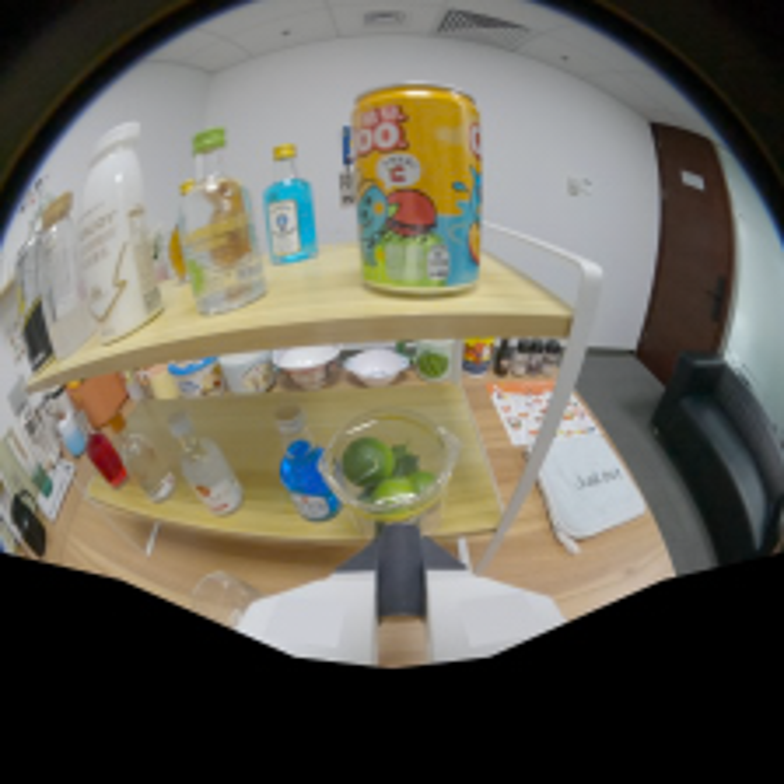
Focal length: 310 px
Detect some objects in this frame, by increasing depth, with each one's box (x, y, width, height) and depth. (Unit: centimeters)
- yellow beverage can: [354, 84, 129, 210]; 8.5 cm
- clear bottle with green cap: [182, 126, 84, 189]; 10.0 cm
- blue glass bottle: [262, 144, 56, 122]; 17.6 cm
- clear glass bottle: [276, 406, 64, 116]; 19.2 cm
- clear glass bottle: [168, 413, 74, 101]; 19.6 cm
- clear glass bottle: [108, 413, 67, 91]; 19.7 cm
- white bowl: [273, 346, 67, 42]; 56.4 cm
- white bowl: [343, 350, 67, 35]; 64.3 cm

